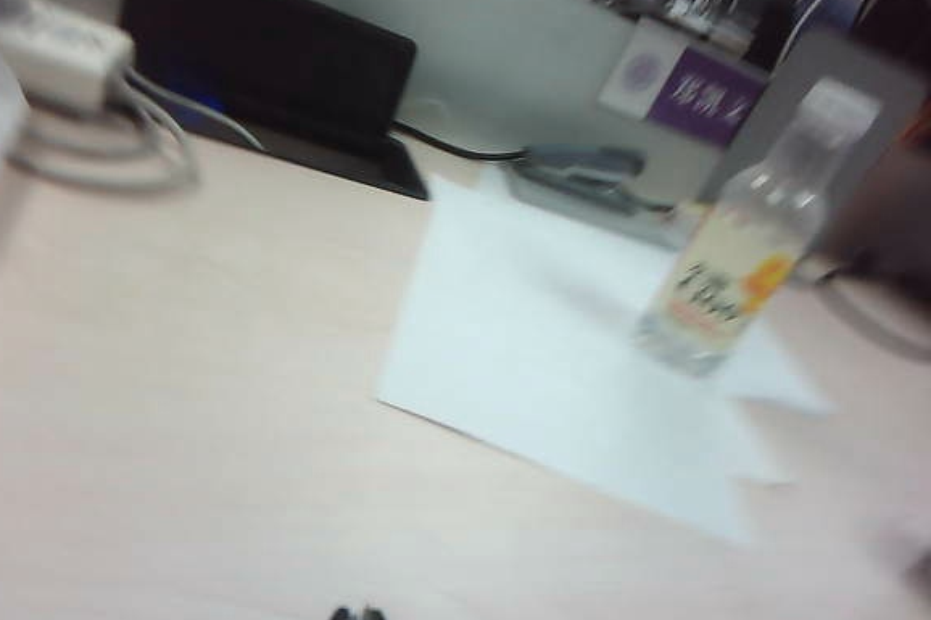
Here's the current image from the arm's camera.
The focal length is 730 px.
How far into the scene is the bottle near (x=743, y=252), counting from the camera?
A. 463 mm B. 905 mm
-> A
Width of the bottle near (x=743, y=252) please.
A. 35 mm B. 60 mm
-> B
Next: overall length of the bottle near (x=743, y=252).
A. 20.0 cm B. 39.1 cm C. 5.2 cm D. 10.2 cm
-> A
